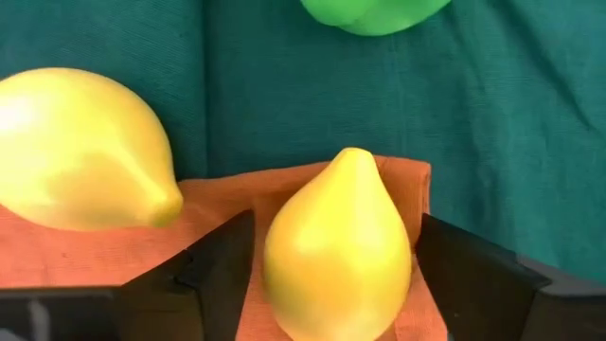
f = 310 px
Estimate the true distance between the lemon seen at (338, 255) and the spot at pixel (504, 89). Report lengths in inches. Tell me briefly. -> Around 3.2 in.
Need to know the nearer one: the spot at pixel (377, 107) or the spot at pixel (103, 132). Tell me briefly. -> I'd say the spot at pixel (103, 132).
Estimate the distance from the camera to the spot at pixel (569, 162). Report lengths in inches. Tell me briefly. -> I'd estimate 4.2 in.
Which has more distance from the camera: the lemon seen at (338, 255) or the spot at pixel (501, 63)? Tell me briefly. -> It's the spot at pixel (501, 63).
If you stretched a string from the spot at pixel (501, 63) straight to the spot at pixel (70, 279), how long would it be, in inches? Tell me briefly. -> I'd say 6.6 in.
